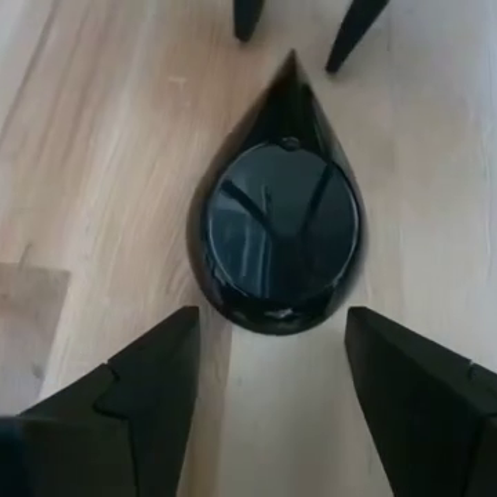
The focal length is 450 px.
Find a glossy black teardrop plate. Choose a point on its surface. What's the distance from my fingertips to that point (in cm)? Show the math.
Where the fingertips would meet: at (276, 331), depth ≈ 11.0 cm
Glossy black teardrop plate: at (276, 213), depth ≈ 10.8 cm
Ahead = object depth - fingertip depth = 10.8 - 11.0 = -0.2 cm
Right of the fingertips ≈ 0.0 cm
Down from the fingertips ≈ -2.9 cm
Distance = sqrt(ahead^2 + right^2 + down^2) = sqrt((-0.2)^2 + 0.0^2 + (-2.9)^2) = 2.9 cm
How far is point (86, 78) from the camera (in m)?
0.147
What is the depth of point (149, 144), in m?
0.136
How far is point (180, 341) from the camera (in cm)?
8.5
